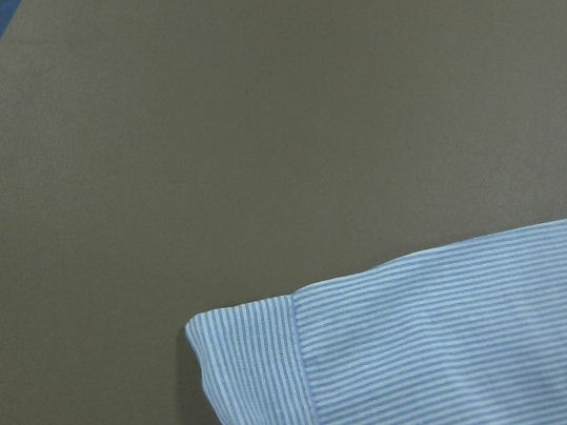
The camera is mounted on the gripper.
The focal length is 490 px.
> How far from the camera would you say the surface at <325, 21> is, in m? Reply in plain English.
The surface at <325, 21> has a depth from the camera of 0.253 m.
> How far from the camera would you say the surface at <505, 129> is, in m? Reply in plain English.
The surface at <505, 129> has a depth from the camera of 0.237 m.
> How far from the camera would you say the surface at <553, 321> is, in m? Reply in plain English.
The surface at <553, 321> has a depth from the camera of 0.197 m.
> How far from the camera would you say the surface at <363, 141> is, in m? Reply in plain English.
The surface at <363, 141> has a depth from the camera of 0.226 m.
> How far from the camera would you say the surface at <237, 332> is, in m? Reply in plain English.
The surface at <237, 332> has a depth from the camera of 0.178 m.
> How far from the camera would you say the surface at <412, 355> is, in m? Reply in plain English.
The surface at <412, 355> has a depth from the camera of 0.184 m.
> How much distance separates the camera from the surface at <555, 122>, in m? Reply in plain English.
The surface at <555, 122> lies at roughly 0.242 m from the camera.
